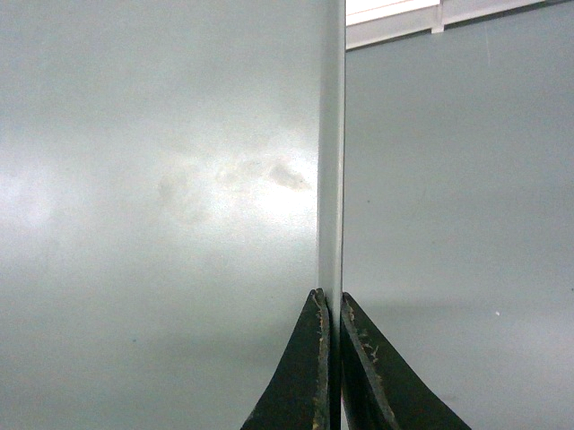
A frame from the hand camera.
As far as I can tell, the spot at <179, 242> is 120 mm from the camera.
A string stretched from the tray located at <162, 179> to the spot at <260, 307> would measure 56 mm.
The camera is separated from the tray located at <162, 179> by 125 mm.
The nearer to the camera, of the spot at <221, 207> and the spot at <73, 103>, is the spot at <221, 207>.
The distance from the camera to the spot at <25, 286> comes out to 131 mm.
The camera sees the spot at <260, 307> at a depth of 111 mm.
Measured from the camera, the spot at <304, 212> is 112 mm away.
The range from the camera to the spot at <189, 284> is 117 mm.
